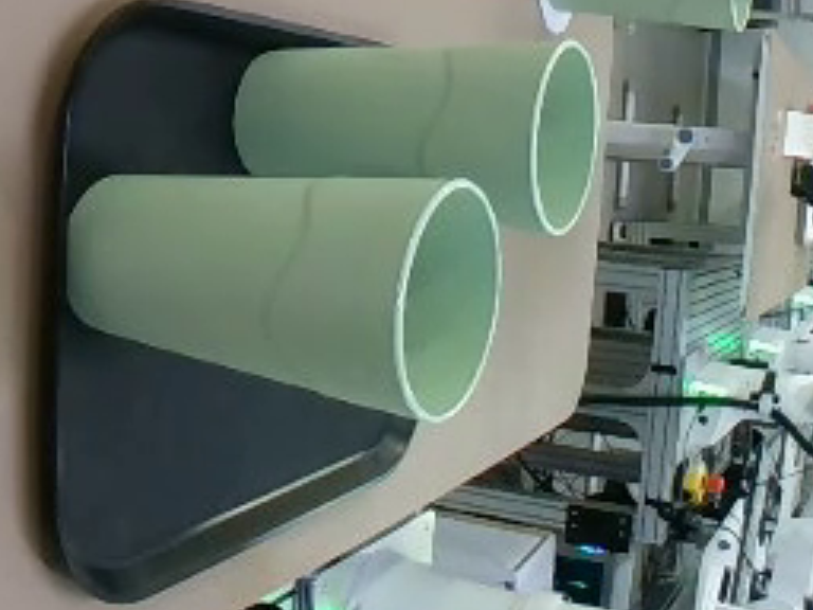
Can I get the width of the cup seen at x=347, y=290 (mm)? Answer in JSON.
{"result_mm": 71}

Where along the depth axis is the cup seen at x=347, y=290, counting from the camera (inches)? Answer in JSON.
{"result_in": 14.7}

